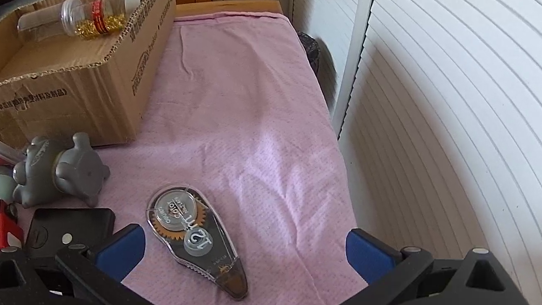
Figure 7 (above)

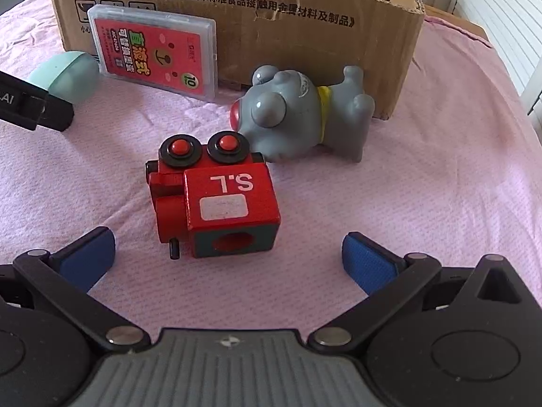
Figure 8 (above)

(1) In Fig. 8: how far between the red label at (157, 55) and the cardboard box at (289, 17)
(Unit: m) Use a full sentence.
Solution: The estimated distance from the cardboard box at (289, 17) to the red label at (157, 55) is 0.084 meters.
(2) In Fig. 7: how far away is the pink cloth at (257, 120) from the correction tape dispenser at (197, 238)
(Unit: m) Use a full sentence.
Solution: As the crow flies, the correction tape dispenser at (197, 238) to the pink cloth at (257, 120) is 0.111 meters.
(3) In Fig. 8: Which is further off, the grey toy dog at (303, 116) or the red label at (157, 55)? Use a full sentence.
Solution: Seen from the camera, of the grey toy dog at (303, 116) and the red label at (157, 55) the further one is the red label.
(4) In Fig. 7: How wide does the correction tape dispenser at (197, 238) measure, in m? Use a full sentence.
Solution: To fit around the correction tape dispenser at (197, 238), the fingers should spread 0.035 meters.
